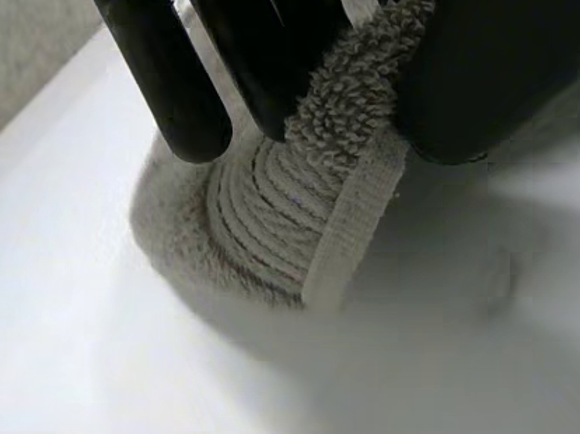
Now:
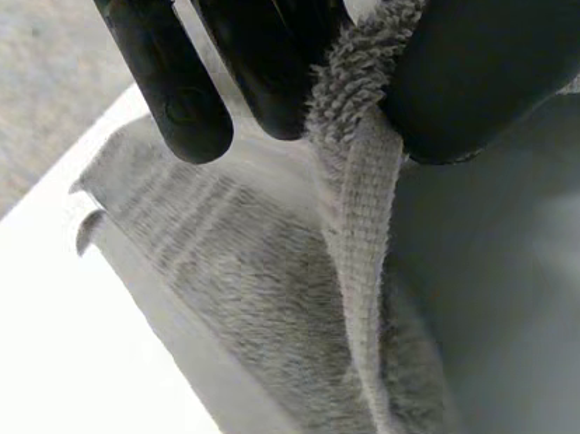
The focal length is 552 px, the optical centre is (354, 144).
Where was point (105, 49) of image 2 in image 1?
out of view
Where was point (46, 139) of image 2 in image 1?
[20, 75]
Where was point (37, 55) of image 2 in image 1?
out of view
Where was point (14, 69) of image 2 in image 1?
out of view
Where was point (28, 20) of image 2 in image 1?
out of view
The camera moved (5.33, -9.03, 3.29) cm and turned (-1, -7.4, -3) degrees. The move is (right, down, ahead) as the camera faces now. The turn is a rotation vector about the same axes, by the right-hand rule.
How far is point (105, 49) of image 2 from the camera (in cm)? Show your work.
Same point in image 1: out of view, so can't triangulate
Depth by eye: about 57.0 cm
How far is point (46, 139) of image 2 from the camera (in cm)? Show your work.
Same point in image 1: (20, 75)
Lens distortion: small
Corrected for the turn = (20, 75) rotated by (1, 7.4, 3) degrees = (114, 55)
Parallax in y = 55 - 139 = -84 px
Pixels from centre = 55 - 144 = -89 px
Depth = (focal length * move down - pixels from centre * move ahead) / parallax = (552 * (-9.03) - (-89) * 3.29) / (-84) = (-4984.56 - (-292.81)) / (-84) = -4691.75 / (-84) = 55.9 cm
